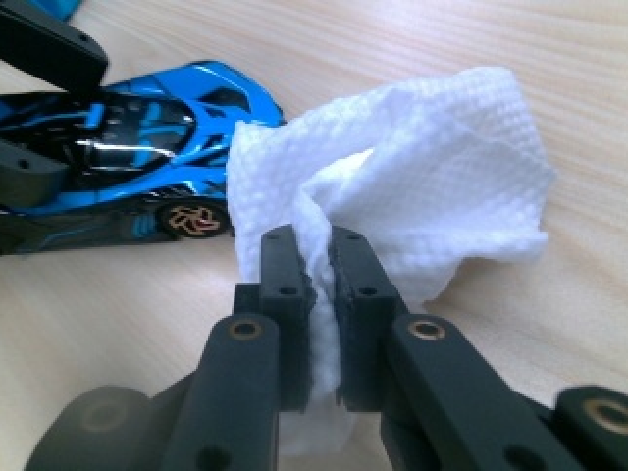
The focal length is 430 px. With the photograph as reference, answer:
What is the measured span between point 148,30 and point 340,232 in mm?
199

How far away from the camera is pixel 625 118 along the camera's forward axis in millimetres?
148

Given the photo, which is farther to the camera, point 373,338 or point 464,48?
point 464,48

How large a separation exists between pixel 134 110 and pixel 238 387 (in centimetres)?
12.6

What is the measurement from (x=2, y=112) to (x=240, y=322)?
157 mm

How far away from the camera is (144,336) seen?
0.426 feet

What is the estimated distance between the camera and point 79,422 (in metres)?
0.05

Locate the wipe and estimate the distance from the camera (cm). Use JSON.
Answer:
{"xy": [405, 185], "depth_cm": 9.3}

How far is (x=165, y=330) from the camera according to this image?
130 mm

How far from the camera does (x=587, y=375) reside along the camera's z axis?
11.0 cm

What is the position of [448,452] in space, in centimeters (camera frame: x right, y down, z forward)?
(1.5, 2.5, 5.0)

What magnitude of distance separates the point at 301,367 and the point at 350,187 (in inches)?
1.54

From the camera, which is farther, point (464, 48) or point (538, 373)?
point (464, 48)

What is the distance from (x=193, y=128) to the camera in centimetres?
14.3

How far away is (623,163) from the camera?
13.9 cm

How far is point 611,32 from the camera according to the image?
169 millimetres

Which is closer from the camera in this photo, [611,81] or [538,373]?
[538,373]

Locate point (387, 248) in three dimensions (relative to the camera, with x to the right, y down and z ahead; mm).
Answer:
(16, 3, 96)
